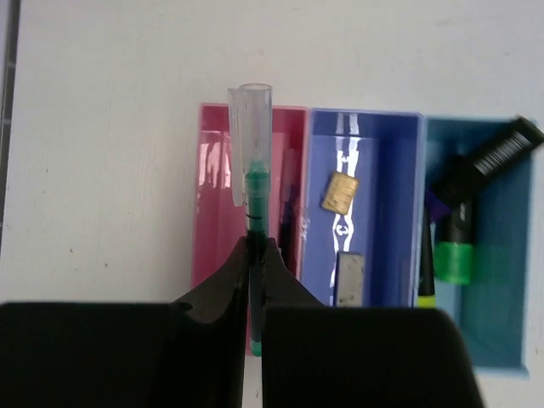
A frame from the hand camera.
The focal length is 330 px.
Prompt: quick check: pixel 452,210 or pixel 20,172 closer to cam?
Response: That would be pixel 452,210.

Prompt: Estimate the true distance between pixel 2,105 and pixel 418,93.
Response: They're about 37.7 cm apart.

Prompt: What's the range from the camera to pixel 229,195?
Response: It's about 29.3 cm away.

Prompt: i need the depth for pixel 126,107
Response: That's 30.0 cm.

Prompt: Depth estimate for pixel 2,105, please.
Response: Looks like 30.5 cm.

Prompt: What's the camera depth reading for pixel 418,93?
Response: I'd say 28.8 cm.

